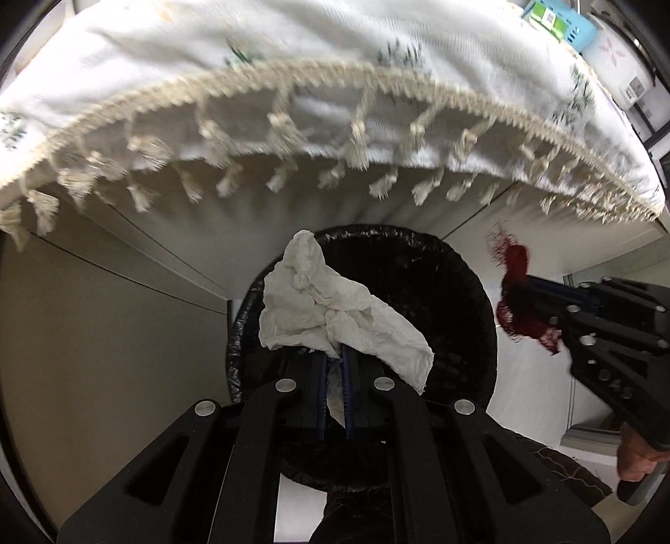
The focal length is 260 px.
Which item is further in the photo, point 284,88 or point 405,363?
point 405,363

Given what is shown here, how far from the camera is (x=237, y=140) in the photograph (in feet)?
0.31

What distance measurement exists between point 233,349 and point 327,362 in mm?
144

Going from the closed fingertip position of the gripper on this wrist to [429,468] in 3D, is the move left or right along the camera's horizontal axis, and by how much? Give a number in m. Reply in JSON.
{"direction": "right", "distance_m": 0.022}

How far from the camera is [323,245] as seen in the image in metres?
0.25

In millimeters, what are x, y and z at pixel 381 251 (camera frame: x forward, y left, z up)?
(270, -52, 25)

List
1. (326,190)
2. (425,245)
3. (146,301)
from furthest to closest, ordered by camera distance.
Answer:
1. (146,301)
2. (425,245)
3. (326,190)

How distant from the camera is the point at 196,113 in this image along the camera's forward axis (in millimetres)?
72

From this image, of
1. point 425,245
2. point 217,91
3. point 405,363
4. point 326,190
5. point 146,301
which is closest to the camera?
point 217,91

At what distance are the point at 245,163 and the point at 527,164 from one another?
0.17 m

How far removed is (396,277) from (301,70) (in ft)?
0.85

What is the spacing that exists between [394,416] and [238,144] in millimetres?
116

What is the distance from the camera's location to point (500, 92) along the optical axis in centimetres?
7.3

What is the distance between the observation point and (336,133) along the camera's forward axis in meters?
0.10

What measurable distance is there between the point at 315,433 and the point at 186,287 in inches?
18.93

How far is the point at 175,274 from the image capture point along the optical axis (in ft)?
1.32

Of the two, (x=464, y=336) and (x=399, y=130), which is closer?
(x=399, y=130)

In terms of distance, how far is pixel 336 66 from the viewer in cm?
6.5

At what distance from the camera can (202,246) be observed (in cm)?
30.7

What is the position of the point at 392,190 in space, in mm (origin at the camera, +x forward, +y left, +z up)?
(223, -54, 78)

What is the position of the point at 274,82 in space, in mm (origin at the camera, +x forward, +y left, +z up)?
(67, 20, 65)

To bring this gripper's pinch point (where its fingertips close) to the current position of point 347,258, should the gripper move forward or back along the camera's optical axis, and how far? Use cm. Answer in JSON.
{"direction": "forward", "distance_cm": 14.7}

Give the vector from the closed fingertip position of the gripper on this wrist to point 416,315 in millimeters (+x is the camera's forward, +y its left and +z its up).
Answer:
(214, -117, -21)

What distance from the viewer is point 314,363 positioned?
9.2 centimetres

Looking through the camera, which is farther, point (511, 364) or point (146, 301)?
point (511, 364)

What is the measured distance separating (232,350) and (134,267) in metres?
0.20

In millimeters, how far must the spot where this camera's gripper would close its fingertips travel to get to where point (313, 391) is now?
54
